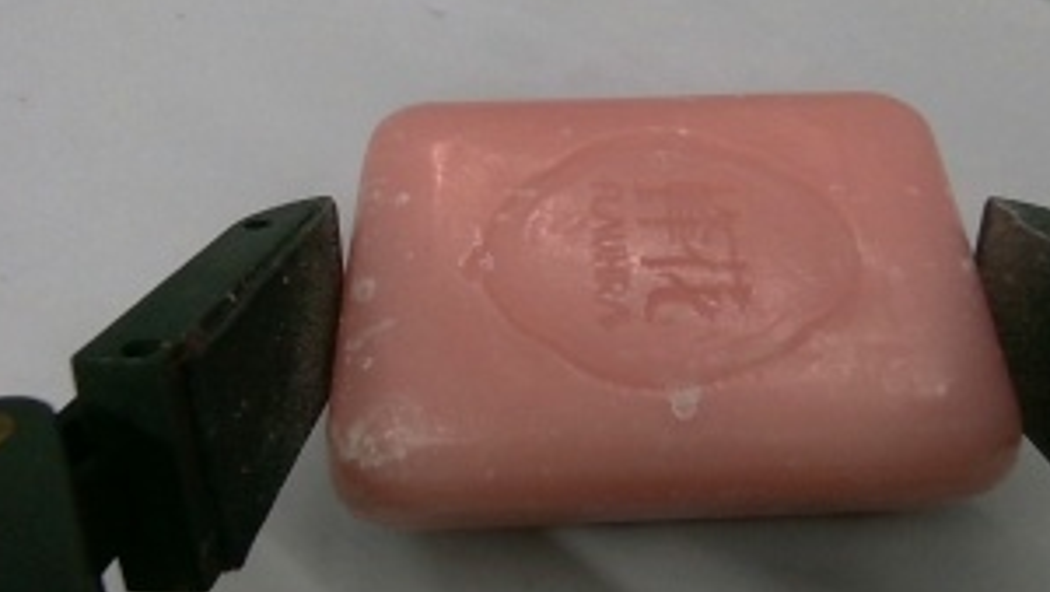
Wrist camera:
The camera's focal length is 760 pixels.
length of the pink soap bar (centimeters) = 6.9
the pink soap bar depth value (centimeters) = 7.7
estimated width of the pink soap bar (centimeters) = 4.6
